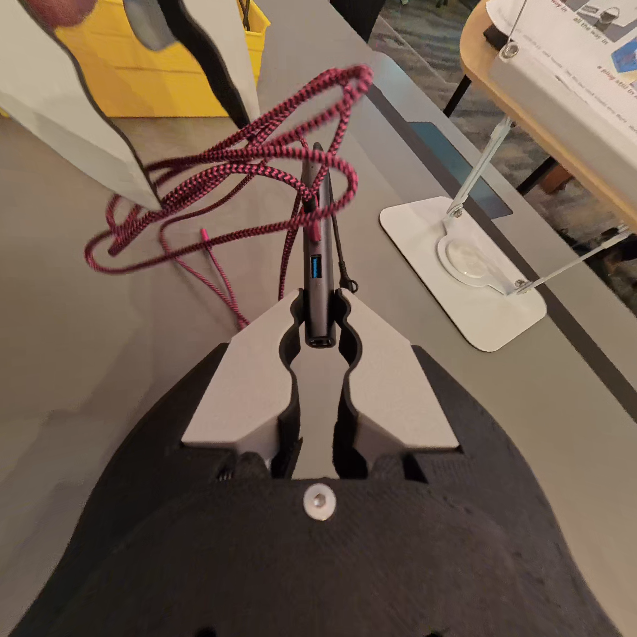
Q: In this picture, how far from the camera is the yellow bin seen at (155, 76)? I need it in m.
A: 0.293 m
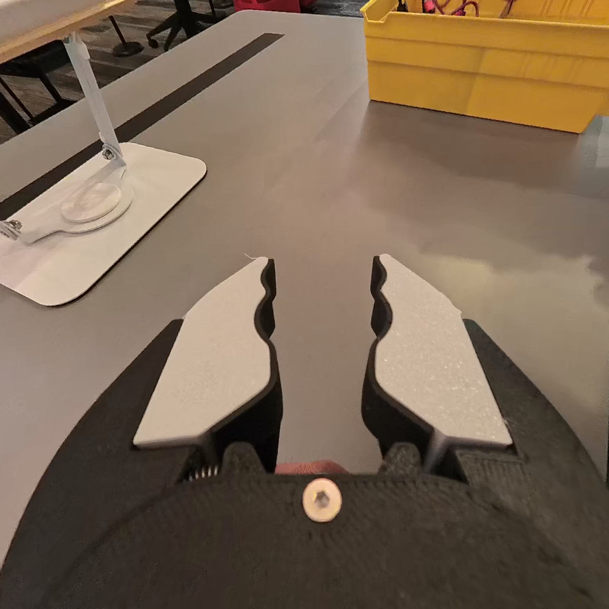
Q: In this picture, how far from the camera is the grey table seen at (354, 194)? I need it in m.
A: 0.324 m
